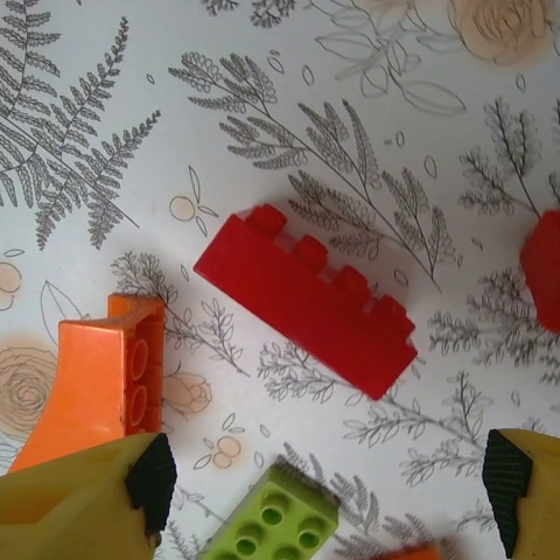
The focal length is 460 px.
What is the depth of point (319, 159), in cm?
14.5
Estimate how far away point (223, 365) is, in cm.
16.0
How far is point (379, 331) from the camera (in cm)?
12.4
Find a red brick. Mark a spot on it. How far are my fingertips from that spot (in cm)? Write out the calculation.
Where the fingertips would meet: pixel (330, 453), depth ≈ 9.3 cm
Red brick: pixel (309, 298), depth ≈ 12.2 cm
Forward = object depth - fingertip depth = 12.2 - 9.3 = 2.9 cm
Right of the fingertips ≈ -0.5 cm
Down from the fingertips ≈ -3.1 cm
Straight-line distance = √(forward² + right² + down²) = √(2.9² + (-0.5)² + (-3.1)²) = 4.3 cm
